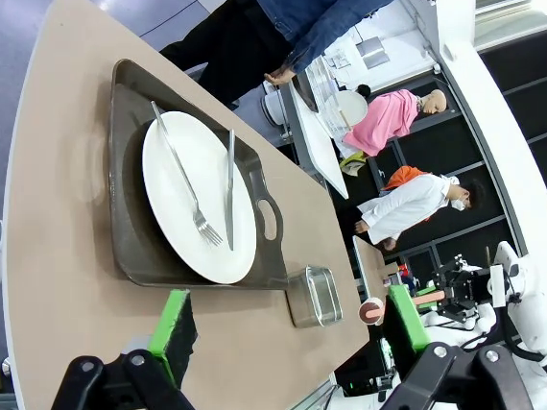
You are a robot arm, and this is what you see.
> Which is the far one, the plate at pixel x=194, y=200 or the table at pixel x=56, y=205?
The plate
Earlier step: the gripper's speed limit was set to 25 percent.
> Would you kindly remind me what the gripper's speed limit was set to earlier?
25 percent
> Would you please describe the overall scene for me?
The view is turned sideways and shows a beige table holding a dark tray with a white plate and cutlery, beside a clear container. Black and green gripper fingers reach in from the edge of the picture. In the background there are several people, other work tables and white robotic equipment.
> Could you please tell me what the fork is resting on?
The fork is resting on the white plate.
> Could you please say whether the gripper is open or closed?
The gripper is open, with its two fingers spread apart.
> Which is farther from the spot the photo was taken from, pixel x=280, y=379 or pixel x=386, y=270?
Pixel x=386, y=270
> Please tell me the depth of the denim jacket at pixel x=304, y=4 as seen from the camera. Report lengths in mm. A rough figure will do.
Around 1043mm
